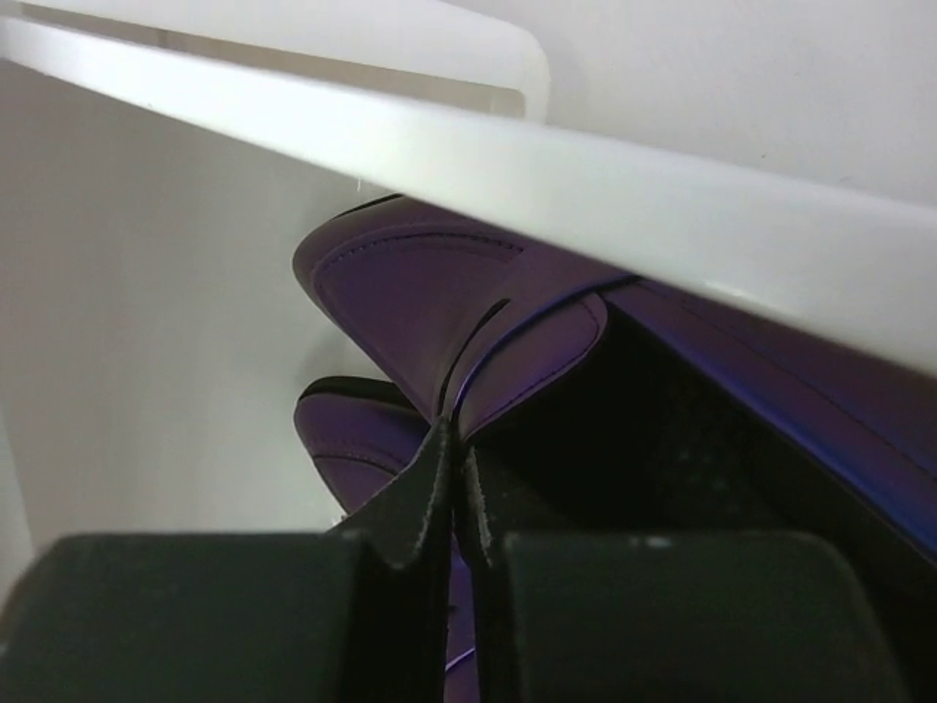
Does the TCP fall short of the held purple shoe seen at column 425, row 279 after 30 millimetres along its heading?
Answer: yes
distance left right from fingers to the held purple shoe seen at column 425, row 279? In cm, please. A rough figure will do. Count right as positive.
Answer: -1
